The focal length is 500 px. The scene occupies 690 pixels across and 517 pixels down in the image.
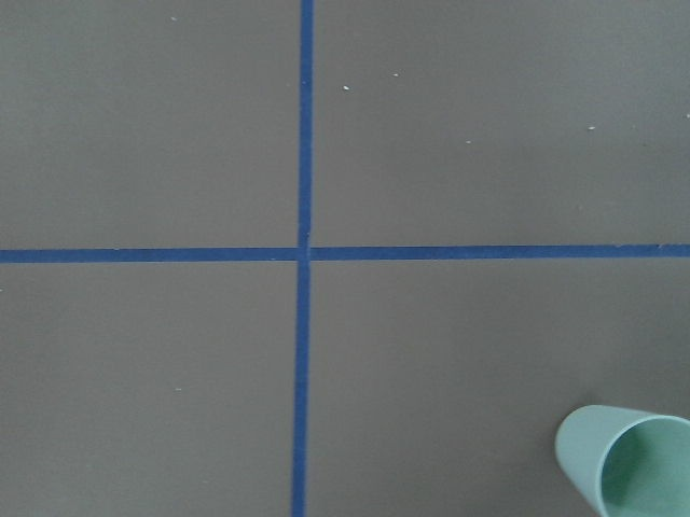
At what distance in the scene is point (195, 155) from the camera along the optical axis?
0.338 metres

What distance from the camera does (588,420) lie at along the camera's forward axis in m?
0.318

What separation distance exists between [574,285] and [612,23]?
191 millimetres

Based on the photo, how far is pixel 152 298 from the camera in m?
0.331

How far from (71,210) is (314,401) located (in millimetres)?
205

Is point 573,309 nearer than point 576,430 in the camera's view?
No

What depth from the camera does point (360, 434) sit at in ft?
1.088

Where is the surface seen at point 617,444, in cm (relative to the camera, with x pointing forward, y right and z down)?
(33.9, 18.5, 12.5)

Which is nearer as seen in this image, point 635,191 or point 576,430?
point 576,430

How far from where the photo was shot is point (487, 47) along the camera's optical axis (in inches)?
13.82

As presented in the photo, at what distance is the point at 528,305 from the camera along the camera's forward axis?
0.342 meters

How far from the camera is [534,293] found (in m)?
0.342

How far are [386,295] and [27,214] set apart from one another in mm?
245

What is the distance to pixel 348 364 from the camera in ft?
1.095

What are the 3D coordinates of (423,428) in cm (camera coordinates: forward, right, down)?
(33.4, 5.2, 11.2)

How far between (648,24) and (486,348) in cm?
26.1

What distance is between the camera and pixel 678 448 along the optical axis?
0.317 metres

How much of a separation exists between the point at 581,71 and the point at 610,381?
0.218 meters

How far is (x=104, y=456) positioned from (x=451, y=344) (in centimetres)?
24.0

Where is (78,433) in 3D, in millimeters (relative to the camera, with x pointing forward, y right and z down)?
(325, -174, 113)
